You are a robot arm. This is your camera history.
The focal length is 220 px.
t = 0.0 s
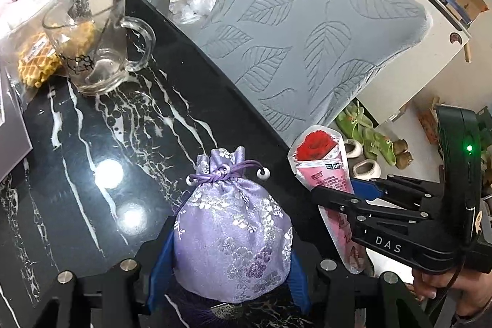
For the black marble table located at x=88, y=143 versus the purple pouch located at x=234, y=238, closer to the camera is the purple pouch.
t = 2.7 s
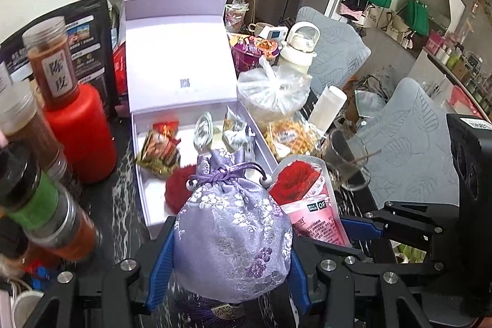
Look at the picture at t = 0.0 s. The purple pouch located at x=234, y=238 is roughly 5.4 cm across.
